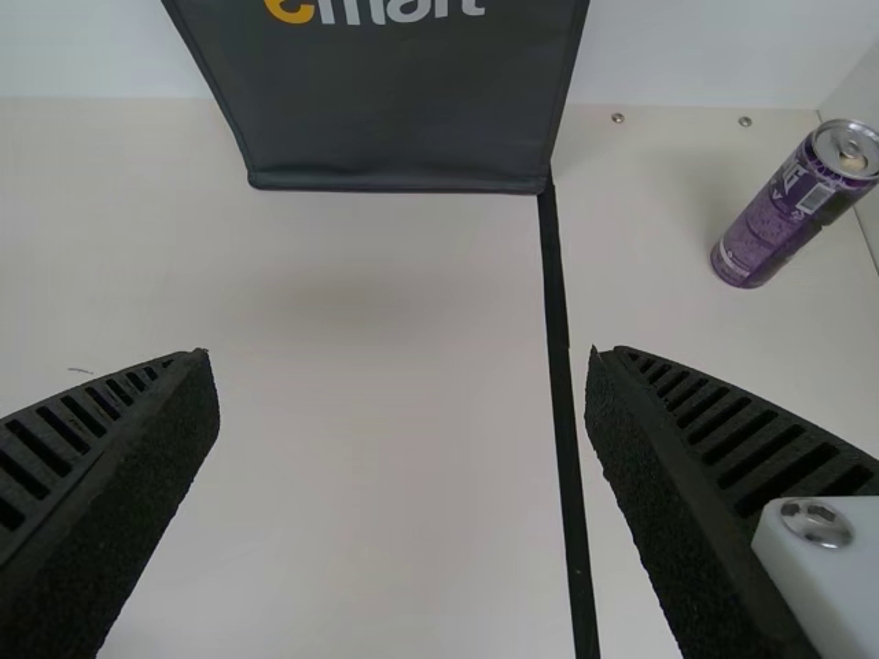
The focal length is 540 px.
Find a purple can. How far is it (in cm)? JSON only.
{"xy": [791, 212], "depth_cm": 40.4}
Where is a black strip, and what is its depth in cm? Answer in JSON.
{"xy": [561, 343], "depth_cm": 47.0}
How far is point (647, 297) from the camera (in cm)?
49.1
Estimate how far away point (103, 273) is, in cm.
48.8
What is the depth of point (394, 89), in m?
0.427
